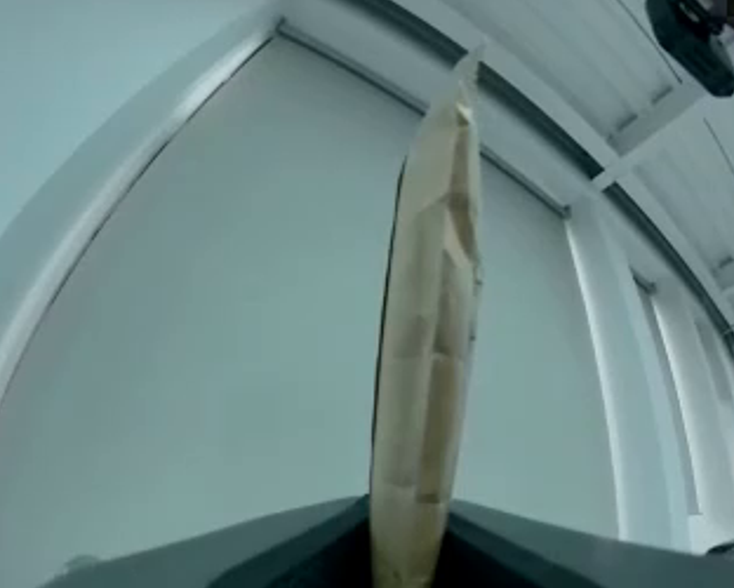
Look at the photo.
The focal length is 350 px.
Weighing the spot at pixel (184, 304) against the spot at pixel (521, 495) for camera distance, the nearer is the spot at pixel (184, 304).
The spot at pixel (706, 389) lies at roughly 5 feet from the camera.
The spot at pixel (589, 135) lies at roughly 4 feet from the camera.
